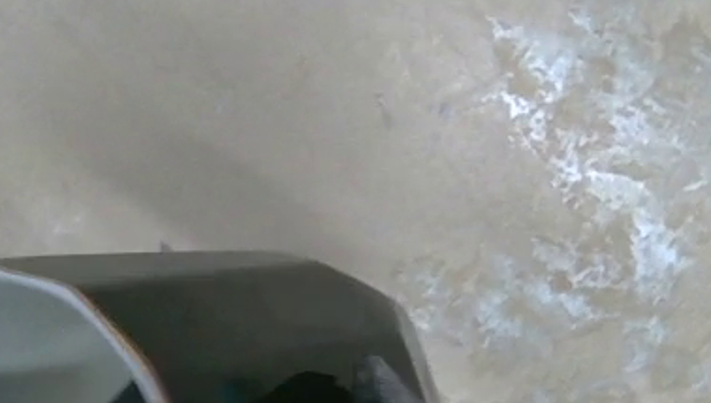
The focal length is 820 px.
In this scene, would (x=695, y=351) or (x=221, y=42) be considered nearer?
(x=221, y=42)

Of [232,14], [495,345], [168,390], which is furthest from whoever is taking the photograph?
[495,345]

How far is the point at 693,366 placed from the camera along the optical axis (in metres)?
0.295

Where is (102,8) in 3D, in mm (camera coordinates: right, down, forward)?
(-85, -64, 271)

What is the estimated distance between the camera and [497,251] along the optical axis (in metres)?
0.287

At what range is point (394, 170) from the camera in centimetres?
28.2

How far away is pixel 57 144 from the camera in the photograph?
0.278m

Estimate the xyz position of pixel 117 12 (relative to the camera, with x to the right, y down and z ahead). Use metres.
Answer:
(-0.080, -0.063, 0.272)

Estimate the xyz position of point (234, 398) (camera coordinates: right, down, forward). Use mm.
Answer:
(-19, 30, 122)

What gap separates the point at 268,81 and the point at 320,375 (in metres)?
0.154

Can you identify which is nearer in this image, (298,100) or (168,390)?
(168,390)

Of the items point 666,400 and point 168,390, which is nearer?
point 168,390

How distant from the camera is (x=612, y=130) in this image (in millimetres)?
281

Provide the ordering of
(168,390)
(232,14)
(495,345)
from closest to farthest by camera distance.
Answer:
1. (168,390)
2. (232,14)
3. (495,345)

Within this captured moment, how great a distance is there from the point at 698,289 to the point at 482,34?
11.4 centimetres

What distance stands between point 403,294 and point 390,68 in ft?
0.254

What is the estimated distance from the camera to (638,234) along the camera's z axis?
0.287 metres

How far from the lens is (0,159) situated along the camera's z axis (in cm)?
27.9

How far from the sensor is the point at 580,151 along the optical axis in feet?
0.924

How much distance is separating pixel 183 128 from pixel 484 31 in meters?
0.104

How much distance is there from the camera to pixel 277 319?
145mm

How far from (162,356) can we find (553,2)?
200mm

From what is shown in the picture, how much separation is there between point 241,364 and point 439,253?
16.6 centimetres
